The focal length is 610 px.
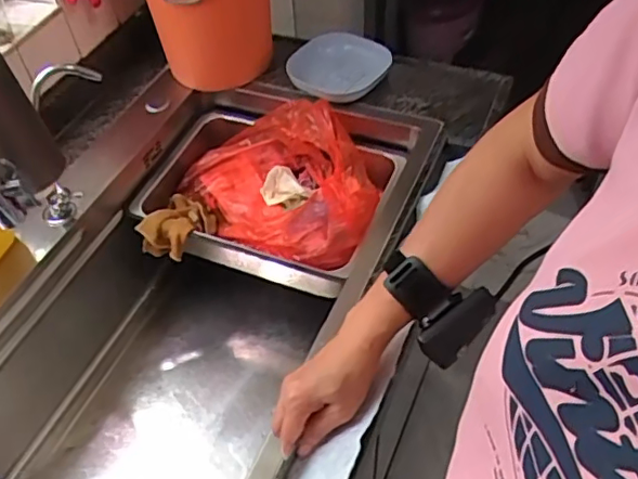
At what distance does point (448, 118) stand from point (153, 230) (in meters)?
0.443

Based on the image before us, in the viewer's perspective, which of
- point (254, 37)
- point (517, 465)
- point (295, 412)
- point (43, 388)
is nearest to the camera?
point (517, 465)

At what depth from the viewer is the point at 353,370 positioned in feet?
1.655

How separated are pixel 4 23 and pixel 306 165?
0.439 m

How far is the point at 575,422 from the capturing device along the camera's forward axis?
9.92 inches

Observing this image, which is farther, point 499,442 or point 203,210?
point 203,210

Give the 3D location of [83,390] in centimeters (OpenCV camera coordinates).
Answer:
(-32.7, 21.0, 82.9)

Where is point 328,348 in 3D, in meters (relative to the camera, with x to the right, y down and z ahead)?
(0.008, 0.094, 0.525)

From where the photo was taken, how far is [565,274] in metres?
0.281

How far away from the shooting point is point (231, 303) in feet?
3.076

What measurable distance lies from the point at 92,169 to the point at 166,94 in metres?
0.169

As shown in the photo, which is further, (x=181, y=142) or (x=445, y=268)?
(x=181, y=142)

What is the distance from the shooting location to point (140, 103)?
924mm

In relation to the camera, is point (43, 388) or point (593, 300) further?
point (43, 388)

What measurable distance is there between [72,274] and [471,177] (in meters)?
0.536

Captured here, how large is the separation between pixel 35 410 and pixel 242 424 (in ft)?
0.903

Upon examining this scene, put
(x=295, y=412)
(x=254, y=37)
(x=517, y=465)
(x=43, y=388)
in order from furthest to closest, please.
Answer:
(x=254, y=37) → (x=43, y=388) → (x=295, y=412) → (x=517, y=465)

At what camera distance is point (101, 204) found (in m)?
0.826

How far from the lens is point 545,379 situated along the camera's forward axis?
0.268 metres

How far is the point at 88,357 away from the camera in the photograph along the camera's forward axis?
2.744 ft

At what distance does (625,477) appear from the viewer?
0.738ft

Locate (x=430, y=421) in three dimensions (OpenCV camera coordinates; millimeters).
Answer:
(237, 386, 1302)

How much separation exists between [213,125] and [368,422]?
592 millimetres
